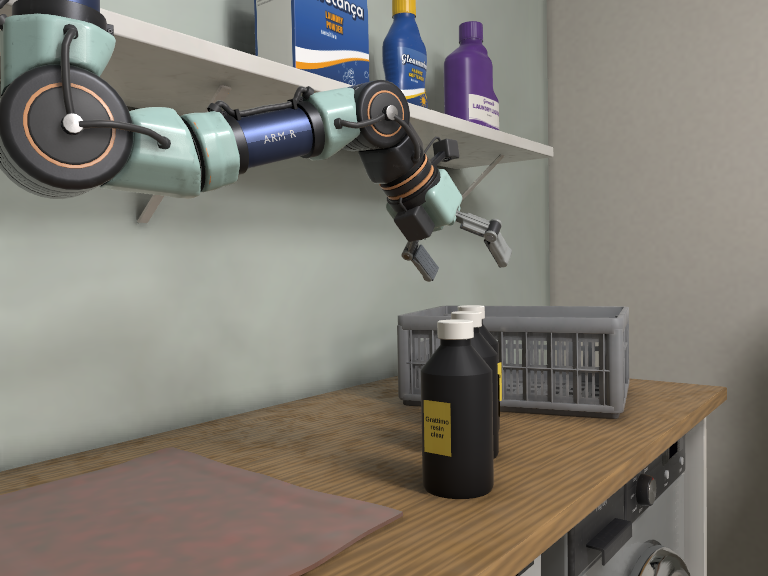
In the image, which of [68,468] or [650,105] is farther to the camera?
[650,105]

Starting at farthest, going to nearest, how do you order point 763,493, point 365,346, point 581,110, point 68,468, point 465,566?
point 581,110
point 763,493
point 365,346
point 68,468
point 465,566

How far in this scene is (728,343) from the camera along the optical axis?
1941mm

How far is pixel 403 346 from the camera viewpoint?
123.1 cm

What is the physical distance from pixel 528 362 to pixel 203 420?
57.3 cm

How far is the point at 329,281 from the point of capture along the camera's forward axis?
139.7 centimetres

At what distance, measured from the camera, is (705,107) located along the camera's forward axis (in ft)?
6.41

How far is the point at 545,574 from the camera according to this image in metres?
0.92

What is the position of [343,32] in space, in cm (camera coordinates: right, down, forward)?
(-7.0, -44.2, 114.5)

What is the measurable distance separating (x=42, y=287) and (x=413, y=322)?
61.2 cm

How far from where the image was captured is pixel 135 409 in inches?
41.12

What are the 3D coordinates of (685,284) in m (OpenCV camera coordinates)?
(0.914, -0.011, 2.007)

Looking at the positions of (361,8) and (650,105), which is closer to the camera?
(361,8)

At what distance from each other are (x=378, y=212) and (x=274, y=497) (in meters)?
0.88

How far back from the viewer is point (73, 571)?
578 millimetres

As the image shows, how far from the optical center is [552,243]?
226.4 centimetres

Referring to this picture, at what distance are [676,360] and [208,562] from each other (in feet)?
5.86

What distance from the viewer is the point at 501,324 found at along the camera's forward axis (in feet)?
3.80

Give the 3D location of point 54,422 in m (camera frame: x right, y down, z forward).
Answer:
(-0.470, 0.192, 0.945)

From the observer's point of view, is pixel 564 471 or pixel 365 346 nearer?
pixel 564 471

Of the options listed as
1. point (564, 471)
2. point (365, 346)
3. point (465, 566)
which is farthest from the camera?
point (365, 346)

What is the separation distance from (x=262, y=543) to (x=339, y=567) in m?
0.09

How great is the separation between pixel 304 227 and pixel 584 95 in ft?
4.19
